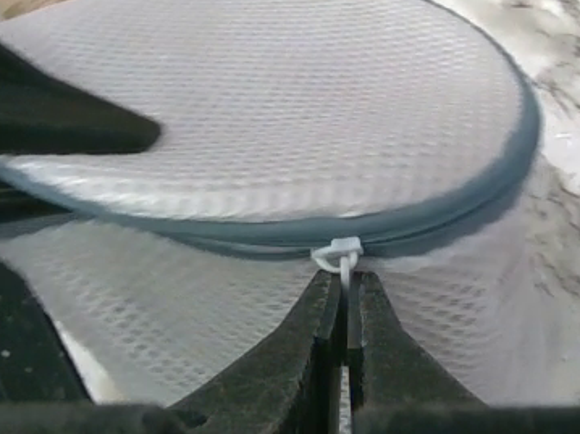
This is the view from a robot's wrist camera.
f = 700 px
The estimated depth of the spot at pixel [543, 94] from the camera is 28.9 centimeters.
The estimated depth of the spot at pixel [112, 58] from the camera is 18.1 centimeters.
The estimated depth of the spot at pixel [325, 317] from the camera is 11.2 centimeters.
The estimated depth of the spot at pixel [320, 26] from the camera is 19.2 centimeters.
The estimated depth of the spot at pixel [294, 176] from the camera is 15.2 centimeters.
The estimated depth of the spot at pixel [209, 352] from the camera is 17.0 centimeters.
